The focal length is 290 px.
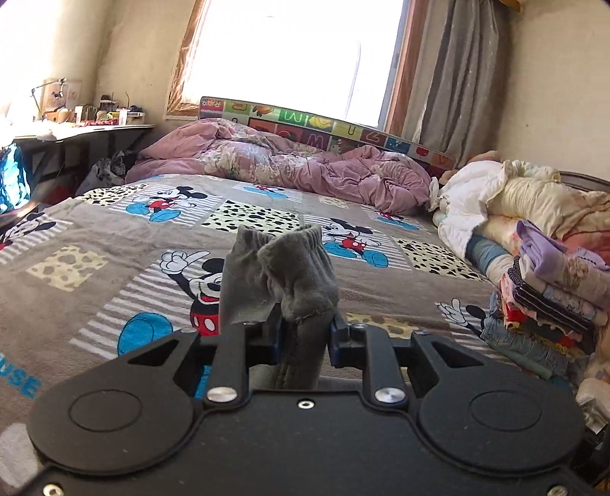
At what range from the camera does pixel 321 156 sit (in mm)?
1530

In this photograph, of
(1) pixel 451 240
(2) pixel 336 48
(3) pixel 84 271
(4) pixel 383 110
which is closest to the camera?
(3) pixel 84 271

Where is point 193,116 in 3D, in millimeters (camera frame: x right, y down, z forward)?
(-727, -827, 1590)

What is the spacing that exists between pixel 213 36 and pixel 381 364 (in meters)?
2.046

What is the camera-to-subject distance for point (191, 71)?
59.21 inches

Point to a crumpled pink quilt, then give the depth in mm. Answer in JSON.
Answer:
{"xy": [286, 160], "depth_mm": 1432}

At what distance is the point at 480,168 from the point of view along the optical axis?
43.91 inches

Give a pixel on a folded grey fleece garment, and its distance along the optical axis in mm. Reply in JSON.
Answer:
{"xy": [282, 275], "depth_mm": 136}

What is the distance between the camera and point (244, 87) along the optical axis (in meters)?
1.564

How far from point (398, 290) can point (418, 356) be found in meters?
0.560

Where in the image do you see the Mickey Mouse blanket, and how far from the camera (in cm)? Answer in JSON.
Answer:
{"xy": [114, 275], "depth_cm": 41.9}

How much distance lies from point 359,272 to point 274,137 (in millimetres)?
1187

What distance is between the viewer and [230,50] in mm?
1464

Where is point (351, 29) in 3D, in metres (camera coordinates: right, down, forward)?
(0.290, -1.382, 1.418)

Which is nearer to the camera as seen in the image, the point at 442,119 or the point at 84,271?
the point at 84,271

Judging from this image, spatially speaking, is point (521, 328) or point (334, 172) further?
point (334, 172)

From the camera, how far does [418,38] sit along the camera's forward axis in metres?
1.411

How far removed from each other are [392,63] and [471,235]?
1397 mm

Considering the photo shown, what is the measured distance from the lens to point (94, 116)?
131.5 centimetres

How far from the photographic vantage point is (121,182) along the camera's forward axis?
52.24 inches

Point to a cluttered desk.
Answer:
(76,122)
